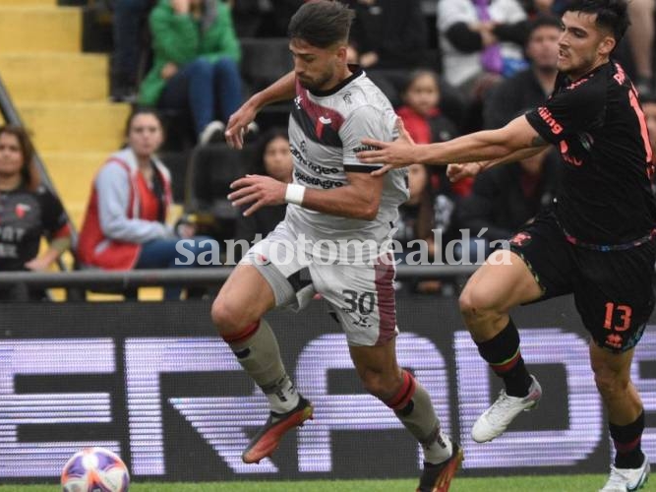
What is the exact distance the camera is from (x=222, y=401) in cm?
922

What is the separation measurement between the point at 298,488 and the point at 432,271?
1.51 m

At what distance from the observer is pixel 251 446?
7969 mm

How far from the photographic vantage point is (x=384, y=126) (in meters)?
7.53

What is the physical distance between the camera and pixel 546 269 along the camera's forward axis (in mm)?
7794

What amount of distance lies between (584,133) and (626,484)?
200 centimetres

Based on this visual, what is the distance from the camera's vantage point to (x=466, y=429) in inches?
364

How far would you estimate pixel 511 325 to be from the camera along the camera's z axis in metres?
7.93

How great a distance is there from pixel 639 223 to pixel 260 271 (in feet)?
6.33

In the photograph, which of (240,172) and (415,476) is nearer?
(415,476)

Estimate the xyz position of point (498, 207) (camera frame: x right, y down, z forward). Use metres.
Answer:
(1.19, -0.27, 10.82)

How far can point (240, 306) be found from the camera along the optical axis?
7700mm

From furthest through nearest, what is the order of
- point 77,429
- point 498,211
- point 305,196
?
point 498,211, point 77,429, point 305,196

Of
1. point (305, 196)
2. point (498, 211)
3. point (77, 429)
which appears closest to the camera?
point (305, 196)

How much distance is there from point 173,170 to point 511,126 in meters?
5.57

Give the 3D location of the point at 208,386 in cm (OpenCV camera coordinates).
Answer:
(-71, 83, 920)

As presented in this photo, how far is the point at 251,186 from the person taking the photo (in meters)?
7.28

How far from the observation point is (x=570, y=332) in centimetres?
927

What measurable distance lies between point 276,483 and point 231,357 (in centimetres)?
80

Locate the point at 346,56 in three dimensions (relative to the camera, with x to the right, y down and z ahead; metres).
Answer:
(0.09, -0.94, 7.70)

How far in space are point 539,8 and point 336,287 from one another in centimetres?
581

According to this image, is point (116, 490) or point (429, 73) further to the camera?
point (429, 73)

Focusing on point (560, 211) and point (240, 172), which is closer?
point (560, 211)
